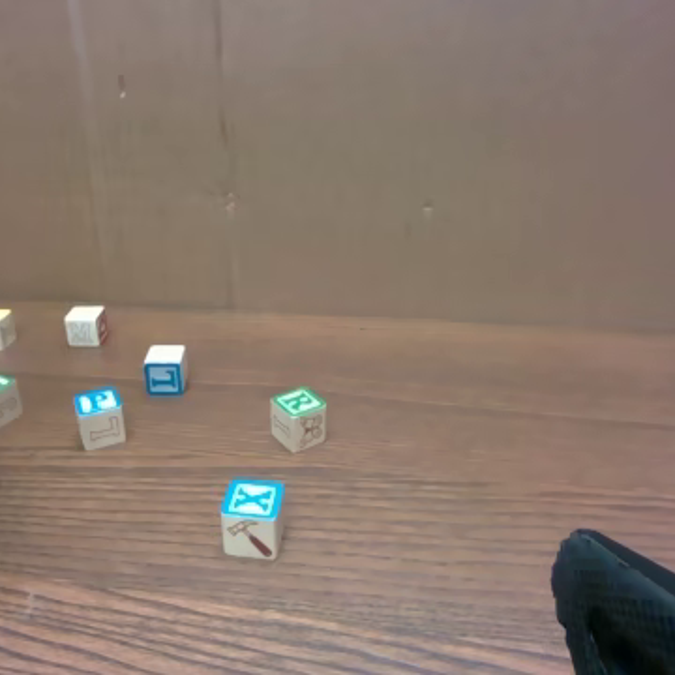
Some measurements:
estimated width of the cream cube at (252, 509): 0.033 m
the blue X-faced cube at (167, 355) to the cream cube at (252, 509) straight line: 0.198 m
